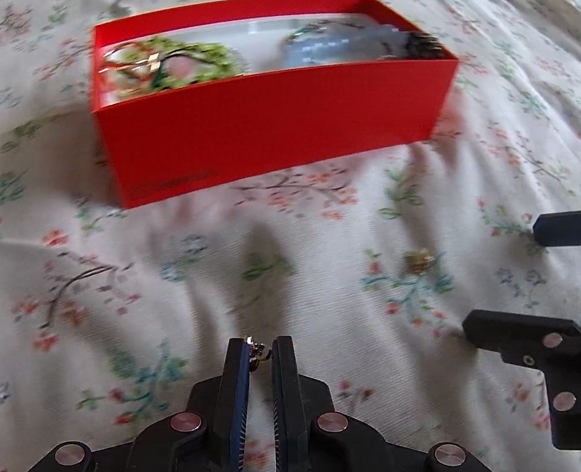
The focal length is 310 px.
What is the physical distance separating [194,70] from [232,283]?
3.98 inches

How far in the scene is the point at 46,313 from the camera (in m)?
0.12

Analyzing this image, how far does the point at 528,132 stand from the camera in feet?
0.74

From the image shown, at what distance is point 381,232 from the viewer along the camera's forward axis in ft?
0.56

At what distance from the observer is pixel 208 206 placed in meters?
0.17

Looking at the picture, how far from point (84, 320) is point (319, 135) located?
0.434 feet

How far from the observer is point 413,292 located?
153 millimetres

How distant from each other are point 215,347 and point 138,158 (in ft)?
0.27

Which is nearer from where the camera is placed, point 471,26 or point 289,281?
point 289,281

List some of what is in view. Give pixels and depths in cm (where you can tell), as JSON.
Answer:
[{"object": "open red box", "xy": [264, 128], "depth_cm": 15.8}, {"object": "small silver earring", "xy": [257, 348]}, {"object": "small gold ring", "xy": [418, 260]}]

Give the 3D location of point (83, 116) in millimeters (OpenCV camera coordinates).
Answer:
(-121, -72, 188)

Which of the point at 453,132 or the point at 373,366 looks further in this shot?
the point at 453,132

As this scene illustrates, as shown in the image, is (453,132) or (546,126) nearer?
(453,132)

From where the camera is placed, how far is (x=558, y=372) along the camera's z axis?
0.09 m

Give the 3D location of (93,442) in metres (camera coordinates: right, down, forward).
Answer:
(-0.066, 0.071, 0.100)

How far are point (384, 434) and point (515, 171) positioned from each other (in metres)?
0.17

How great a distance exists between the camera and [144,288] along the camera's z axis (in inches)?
5.41

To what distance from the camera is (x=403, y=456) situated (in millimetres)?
70
